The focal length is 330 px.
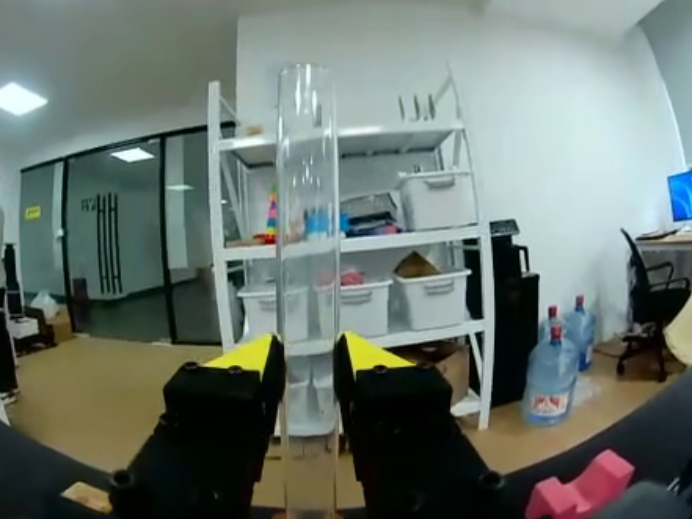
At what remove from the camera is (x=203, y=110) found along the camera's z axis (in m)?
2.997

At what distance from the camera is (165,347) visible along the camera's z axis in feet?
9.845

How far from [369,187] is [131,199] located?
282.9 centimetres

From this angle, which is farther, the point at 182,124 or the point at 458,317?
the point at 182,124

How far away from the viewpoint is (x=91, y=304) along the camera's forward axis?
10.368 ft

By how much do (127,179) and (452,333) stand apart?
3.571 meters

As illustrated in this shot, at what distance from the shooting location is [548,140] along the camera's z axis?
1771mm

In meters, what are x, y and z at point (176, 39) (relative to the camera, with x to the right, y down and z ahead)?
(-1.314, -1.692, 1.919)

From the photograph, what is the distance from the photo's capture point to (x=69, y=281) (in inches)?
123.80

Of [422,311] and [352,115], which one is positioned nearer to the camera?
[422,311]

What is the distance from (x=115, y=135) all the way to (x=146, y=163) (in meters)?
0.657

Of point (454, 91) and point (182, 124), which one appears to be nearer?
point (454, 91)

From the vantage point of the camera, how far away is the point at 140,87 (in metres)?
2.505

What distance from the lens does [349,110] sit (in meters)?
1.765

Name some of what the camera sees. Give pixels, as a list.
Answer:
- clear test tube [305,290]
- small pink block [590,489]

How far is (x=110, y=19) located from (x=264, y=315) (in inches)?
92.39

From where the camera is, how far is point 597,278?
1831 mm

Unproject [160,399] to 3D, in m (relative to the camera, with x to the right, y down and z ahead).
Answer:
(-1.224, 1.004, 1.873)
